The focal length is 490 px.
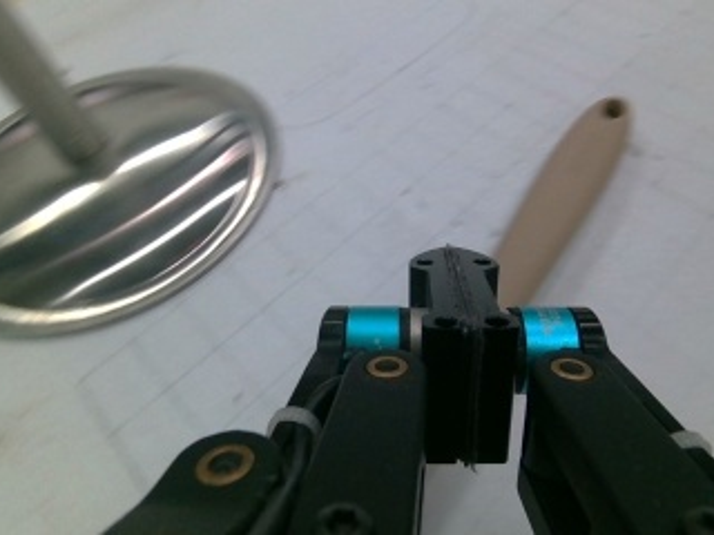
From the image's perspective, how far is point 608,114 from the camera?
0.637 feet

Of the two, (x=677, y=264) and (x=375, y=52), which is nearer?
(x=677, y=264)

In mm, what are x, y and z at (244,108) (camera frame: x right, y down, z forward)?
(-52, -74, 230)

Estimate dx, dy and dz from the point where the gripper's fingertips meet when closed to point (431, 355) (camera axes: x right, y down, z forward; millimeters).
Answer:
(-10, 5, -44)

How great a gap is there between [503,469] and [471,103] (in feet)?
0.51

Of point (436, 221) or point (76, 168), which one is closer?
point (436, 221)

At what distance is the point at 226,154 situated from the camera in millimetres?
212

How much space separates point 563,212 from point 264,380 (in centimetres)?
11.8

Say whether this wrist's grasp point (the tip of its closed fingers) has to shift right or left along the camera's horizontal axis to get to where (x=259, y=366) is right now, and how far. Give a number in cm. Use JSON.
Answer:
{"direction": "left", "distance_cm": 5.1}

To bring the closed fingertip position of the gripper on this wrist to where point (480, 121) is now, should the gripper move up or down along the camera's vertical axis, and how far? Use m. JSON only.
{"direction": "up", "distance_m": 0.072}

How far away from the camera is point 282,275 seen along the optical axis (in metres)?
0.18

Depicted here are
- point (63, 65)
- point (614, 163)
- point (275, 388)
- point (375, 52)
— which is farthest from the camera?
point (63, 65)

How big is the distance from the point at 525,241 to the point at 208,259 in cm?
11.5

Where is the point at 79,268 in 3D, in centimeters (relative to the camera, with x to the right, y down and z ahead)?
(-10.2, 0.0, 18.8)

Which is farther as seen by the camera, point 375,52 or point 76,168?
point 375,52

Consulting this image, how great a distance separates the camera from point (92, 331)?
178 millimetres

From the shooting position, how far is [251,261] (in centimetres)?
18.5

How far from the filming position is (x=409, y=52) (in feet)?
0.80

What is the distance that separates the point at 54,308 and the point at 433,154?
0.505ft

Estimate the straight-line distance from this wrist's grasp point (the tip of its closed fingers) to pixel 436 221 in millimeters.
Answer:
76

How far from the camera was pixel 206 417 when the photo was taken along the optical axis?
15.4 cm

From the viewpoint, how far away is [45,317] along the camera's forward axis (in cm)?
18.0

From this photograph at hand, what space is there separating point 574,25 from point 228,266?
0.21 m

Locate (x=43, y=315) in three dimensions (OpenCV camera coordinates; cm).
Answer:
(-11.0, 1.7, 18.0)

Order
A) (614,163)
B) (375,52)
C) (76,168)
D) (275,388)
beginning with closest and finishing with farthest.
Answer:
1. (275,388)
2. (614,163)
3. (76,168)
4. (375,52)

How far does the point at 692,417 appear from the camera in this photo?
0.13 m
